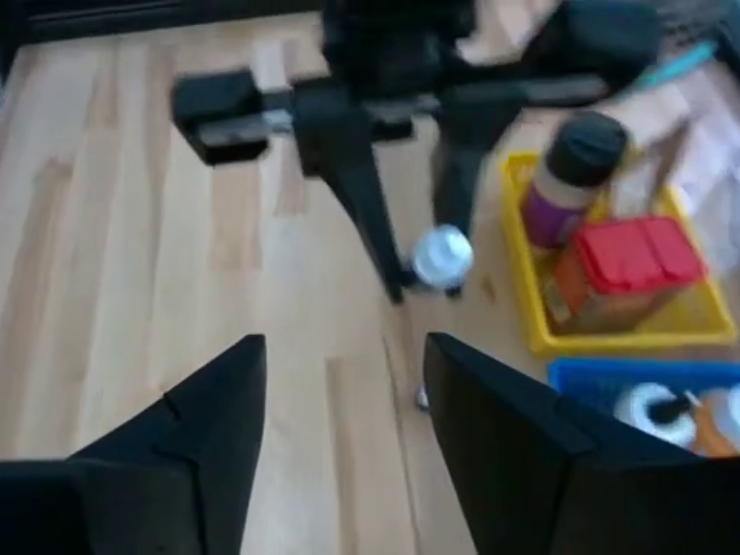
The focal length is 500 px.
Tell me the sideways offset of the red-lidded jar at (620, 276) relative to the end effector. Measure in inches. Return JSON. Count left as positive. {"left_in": -6.5}
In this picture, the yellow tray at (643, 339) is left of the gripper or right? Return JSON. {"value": "right"}
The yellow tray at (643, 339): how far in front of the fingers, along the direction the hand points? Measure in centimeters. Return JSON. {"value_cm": 16.4}
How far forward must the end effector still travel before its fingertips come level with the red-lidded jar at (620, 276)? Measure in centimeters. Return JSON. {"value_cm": 16.9}
